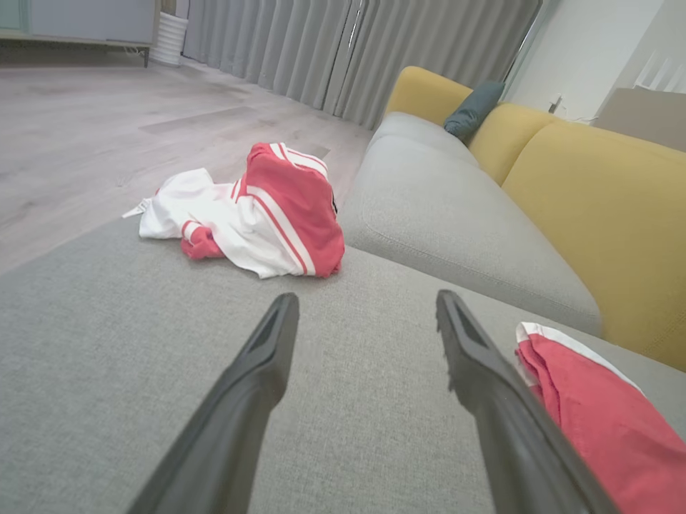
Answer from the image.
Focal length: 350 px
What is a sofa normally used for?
A sofa is normally used for sitting or lounging on.
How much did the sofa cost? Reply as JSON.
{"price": null, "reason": "can't tell from the photo"}
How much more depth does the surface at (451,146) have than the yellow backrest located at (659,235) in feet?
Close to 3.8 ft.
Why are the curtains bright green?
They aren't; they're grey.
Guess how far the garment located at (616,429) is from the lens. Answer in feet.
0.7 ft or so.
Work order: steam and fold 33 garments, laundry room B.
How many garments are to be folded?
The work order calls for 33 garments to be folded.
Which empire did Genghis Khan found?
Genghis Khan founded the Mongol Empire.
